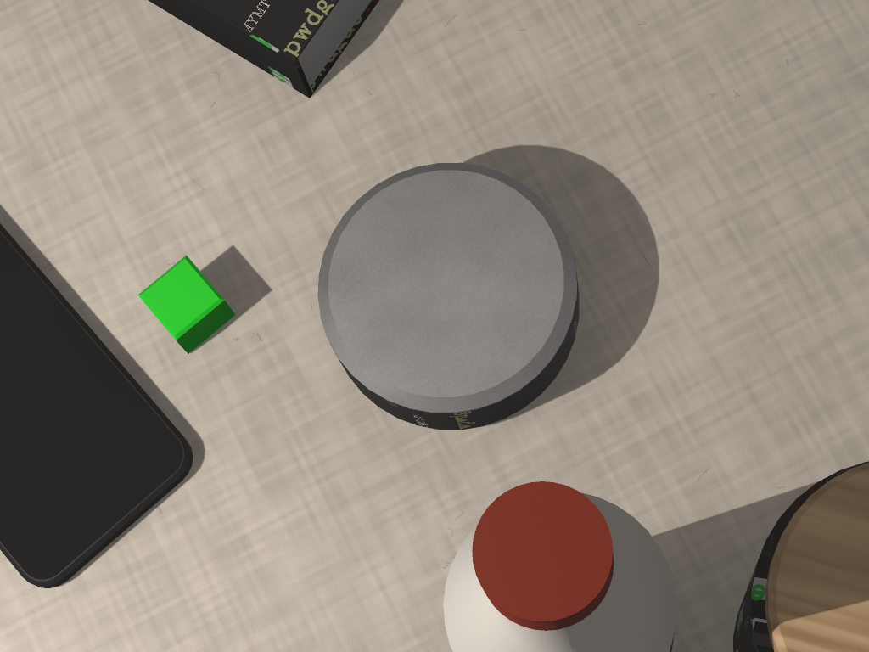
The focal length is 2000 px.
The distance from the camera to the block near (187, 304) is 0.67 m.
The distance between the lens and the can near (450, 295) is 0.65 m.
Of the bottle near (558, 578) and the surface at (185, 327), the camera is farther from the surface at (185, 327).
